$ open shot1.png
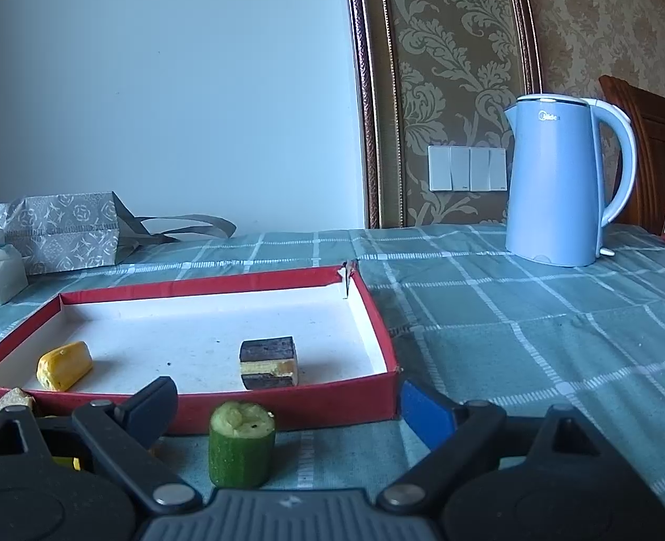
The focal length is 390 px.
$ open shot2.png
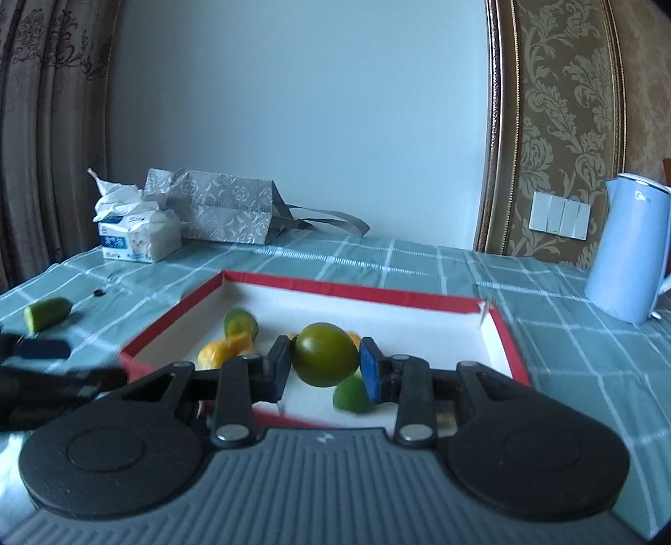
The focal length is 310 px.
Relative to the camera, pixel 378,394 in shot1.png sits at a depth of 21.3 cm.
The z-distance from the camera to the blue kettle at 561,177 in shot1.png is 45.9 cm.
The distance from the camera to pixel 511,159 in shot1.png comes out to 74.4 cm.
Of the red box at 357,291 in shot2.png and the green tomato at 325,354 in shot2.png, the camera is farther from the red box.
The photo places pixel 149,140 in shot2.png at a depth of 88.5 cm.
